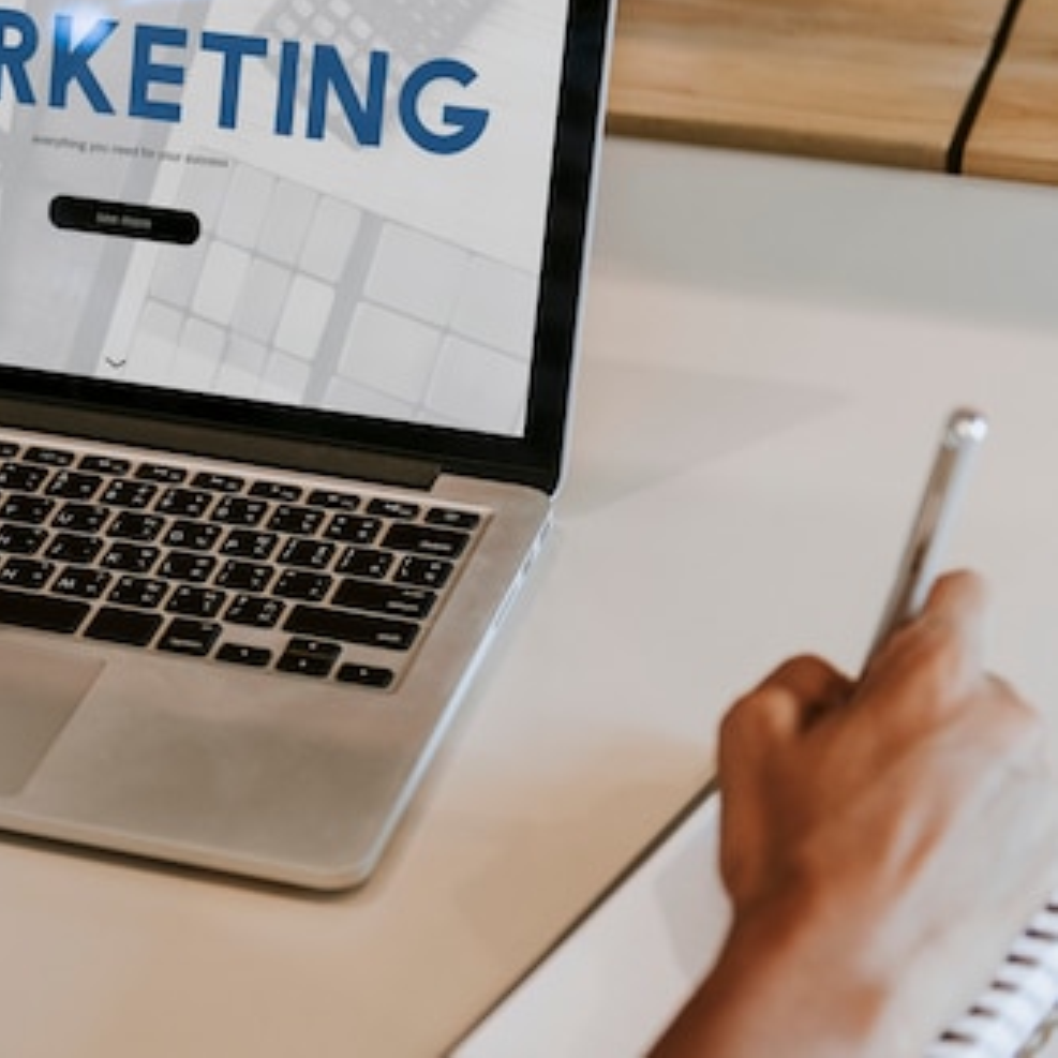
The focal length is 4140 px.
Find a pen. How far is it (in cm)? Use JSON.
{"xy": [930, 522], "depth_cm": 114.9}
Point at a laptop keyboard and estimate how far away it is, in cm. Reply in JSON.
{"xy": [146, 548], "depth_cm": 131.5}
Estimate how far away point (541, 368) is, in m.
1.334
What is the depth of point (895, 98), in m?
1.592
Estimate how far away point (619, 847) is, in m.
1.207
